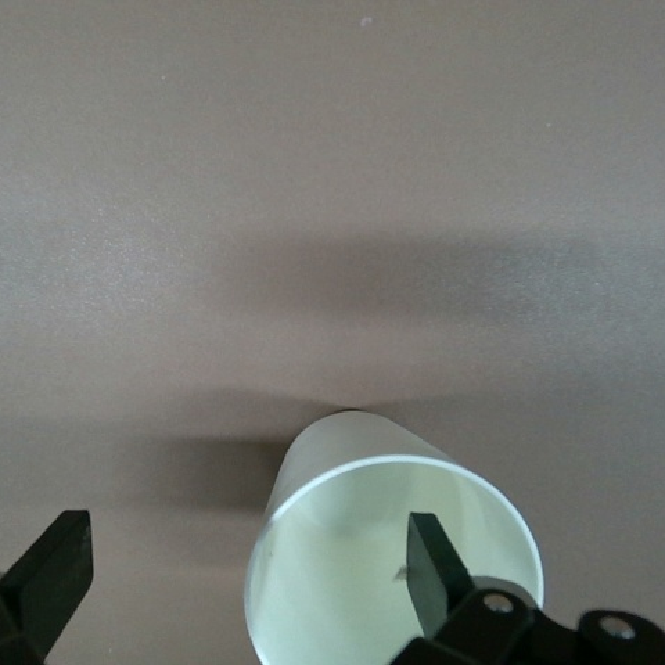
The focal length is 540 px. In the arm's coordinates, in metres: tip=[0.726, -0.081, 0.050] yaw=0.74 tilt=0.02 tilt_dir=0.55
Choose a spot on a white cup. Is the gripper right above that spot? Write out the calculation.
White cup: pixel (326, 589)
Spot straight below the gripper: (249, 541)
Error right in the picture ≈ 0.025 m
Error up in the picture ≈ -0.027 m
Picture right, in the arm's axes = (cos(yaw), sin(yaw)) = (cos(0.74), sin(0.74)) = (0.738, 0.674)
Picture up, in the arm's axes = (-sin(yaw), cos(yaw)) = (-0.674, 0.738)
Move = error right · picture right + error up · picture up = 0.025 · (0.738, 0.674) + (-0.027) · (-0.674, 0.738) = (0.037, -0.003) m
Goal = tip + move = (0.726, -0.081) + (0.037, -0.003) = (0.763, -0.084) m
Length of the move = √(0.037² + (-0.003)²) = 0.037 m
Lined up (within 0.02 m)? 0.037 ≥ 0.02, so no
